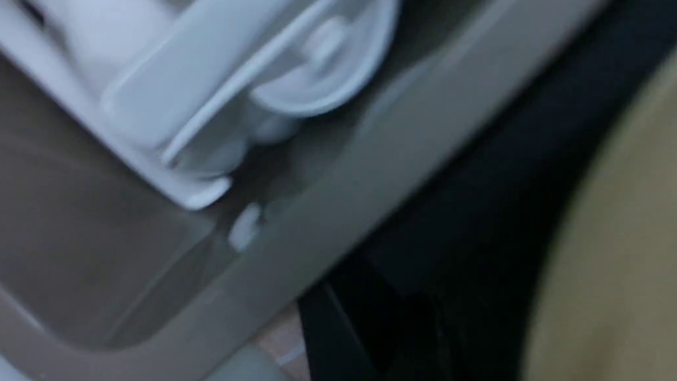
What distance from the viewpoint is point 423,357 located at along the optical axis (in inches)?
3.65

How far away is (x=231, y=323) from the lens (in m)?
0.13

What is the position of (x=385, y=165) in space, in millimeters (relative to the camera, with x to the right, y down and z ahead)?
(9, -5, 119)

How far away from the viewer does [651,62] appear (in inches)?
7.85

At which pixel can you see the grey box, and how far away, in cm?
(352,199), 12.2 cm

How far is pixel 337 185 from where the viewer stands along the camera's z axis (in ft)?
0.40

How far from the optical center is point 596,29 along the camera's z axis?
20.0 centimetres

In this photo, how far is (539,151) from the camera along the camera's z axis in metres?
0.21

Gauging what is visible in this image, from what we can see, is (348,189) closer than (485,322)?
Yes

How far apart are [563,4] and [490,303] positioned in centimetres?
14.4

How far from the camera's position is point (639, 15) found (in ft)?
0.65

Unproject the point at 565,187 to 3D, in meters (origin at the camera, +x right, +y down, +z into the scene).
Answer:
(0.083, -0.001, 0.214)

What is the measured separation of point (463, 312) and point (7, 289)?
6.15 inches

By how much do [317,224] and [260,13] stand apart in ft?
0.19

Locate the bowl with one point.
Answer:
(653, 212)

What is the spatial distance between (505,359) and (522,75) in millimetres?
150

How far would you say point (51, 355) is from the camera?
0.464 ft

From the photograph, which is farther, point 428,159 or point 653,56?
point 653,56
